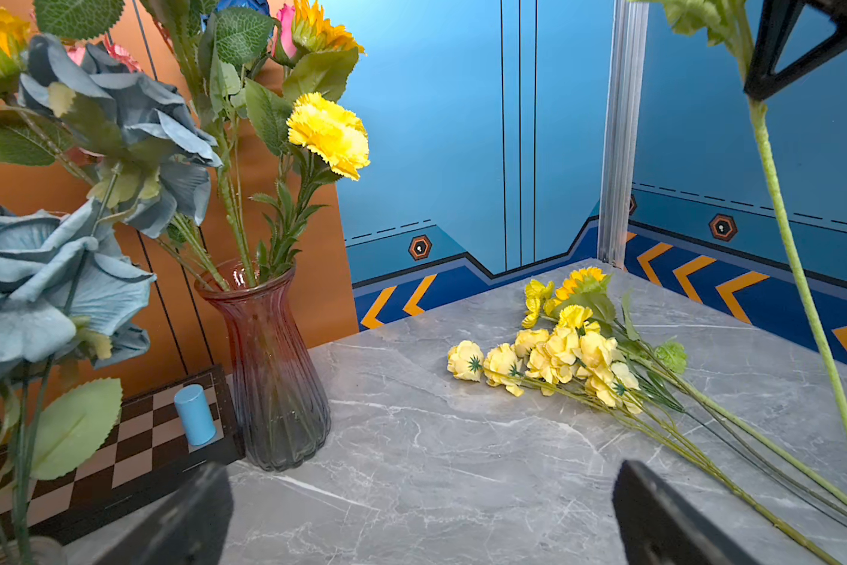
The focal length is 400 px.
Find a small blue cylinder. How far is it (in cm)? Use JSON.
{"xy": [191, 404], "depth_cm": 43.9}
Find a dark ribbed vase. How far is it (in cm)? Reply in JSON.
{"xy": [275, 386], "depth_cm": 42.7}
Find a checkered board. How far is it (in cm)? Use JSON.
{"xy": [144, 461], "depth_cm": 44.0}
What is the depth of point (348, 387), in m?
0.58
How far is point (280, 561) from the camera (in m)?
0.37
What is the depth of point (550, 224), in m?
0.85
